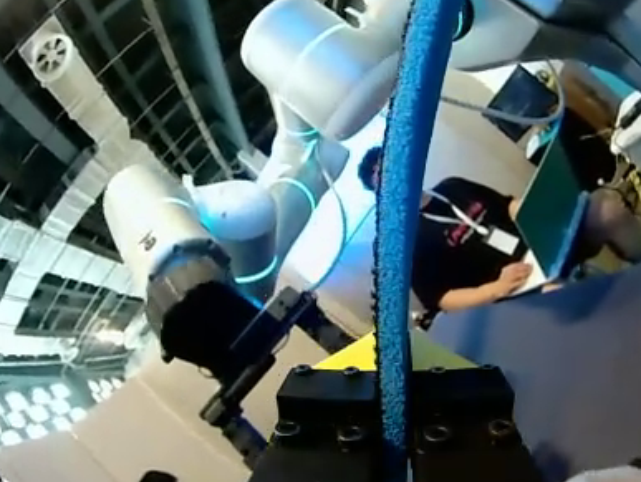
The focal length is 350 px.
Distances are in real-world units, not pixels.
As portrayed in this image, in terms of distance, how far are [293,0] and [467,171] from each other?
7.469 feet

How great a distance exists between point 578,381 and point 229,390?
352 mm

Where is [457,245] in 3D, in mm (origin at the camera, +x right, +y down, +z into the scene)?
(509, 25, 1238)

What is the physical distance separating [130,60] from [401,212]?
5204 mm

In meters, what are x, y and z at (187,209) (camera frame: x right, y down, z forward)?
(-0.141, -0.029, 0.350)

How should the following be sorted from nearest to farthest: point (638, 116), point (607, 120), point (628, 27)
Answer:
point (628, 27) < point (638, 116) < point (607, 120)

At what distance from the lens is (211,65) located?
452.6 centimetres

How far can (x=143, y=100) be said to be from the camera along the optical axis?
4434 millimetres

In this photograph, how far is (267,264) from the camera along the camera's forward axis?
0.448 meters

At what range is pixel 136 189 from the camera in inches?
13.92

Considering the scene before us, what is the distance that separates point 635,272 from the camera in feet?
0.959

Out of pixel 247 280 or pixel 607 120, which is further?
pixel 607 120

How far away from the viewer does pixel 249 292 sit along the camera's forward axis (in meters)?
0.440

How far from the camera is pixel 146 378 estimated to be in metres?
2.433

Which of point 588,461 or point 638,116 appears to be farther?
point 638,116

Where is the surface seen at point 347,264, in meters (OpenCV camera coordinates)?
(0.166, 0.148, 2.224)

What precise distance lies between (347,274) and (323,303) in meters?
0.282

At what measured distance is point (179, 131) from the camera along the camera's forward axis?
5439 millimetres

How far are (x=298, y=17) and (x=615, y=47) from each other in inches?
19.90

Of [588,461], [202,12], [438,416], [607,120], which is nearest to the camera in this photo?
[438,416]

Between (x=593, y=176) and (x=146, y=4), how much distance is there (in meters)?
5.080

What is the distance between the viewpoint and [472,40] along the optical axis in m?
0.452

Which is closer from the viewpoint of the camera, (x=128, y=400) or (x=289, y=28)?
(x=289, y=28)
